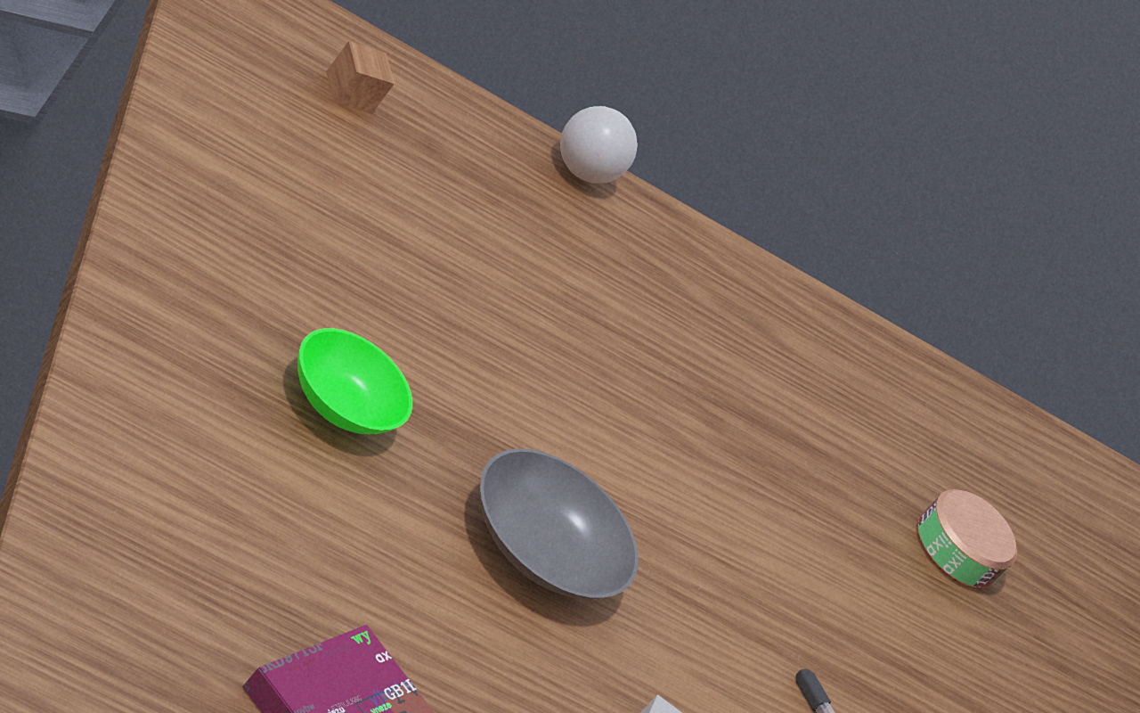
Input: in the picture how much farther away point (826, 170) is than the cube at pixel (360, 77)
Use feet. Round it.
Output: 7
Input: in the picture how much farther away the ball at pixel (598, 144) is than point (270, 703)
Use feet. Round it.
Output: 2
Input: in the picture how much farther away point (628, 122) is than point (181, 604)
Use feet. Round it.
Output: 2
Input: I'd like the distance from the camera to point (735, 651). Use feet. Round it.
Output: 9
